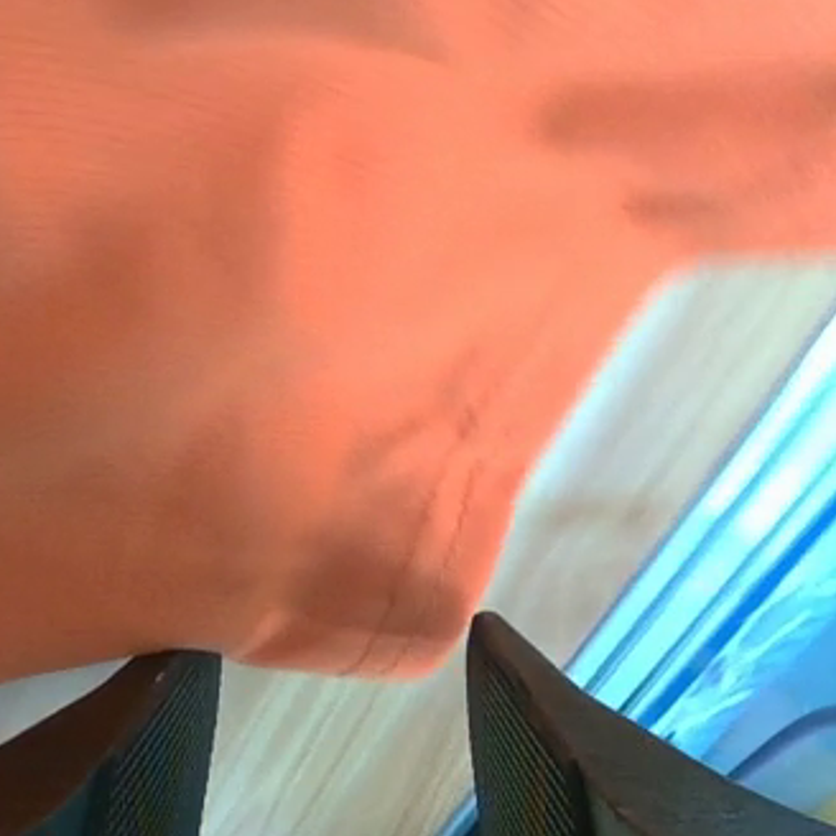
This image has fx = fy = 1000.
Am I, at my fingertips, closer than 3 centimetres to the orange garment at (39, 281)?
Answer: no
